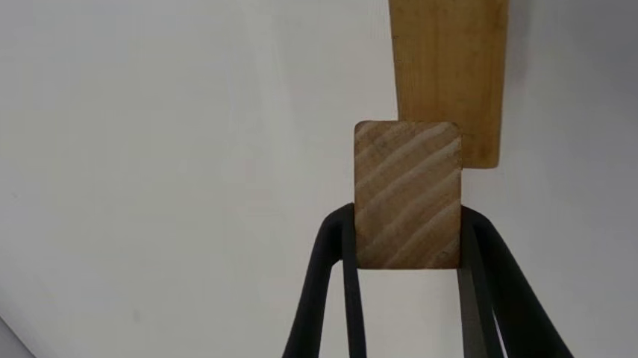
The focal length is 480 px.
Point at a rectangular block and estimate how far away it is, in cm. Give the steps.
Location: (405, 151)
Endpoints: (408, 121), (408, 268)
Size in pixels = 268 − 121 = 147 px
True size ≈ 3.4 cm
Depth = focal length × true size / size in pixels = 480 × 3.4 / 147 = 11.1 cm
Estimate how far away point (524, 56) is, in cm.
16.2
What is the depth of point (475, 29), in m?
0.117
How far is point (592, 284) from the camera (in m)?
0.217
